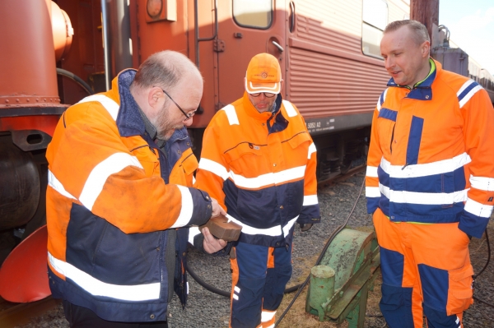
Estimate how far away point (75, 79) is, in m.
3.865
